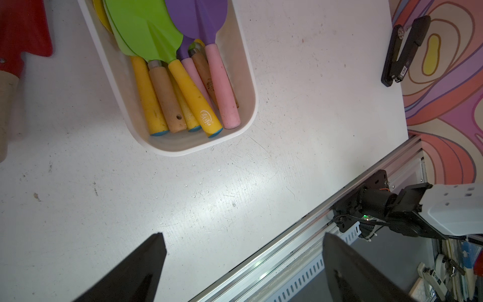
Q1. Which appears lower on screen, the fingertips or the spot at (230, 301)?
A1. The spot at (230, 301)

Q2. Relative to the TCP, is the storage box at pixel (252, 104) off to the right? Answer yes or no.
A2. Yes

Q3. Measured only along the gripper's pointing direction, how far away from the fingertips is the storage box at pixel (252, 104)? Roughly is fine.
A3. 17 cm

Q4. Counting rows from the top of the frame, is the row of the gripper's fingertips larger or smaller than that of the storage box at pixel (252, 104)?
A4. Larger

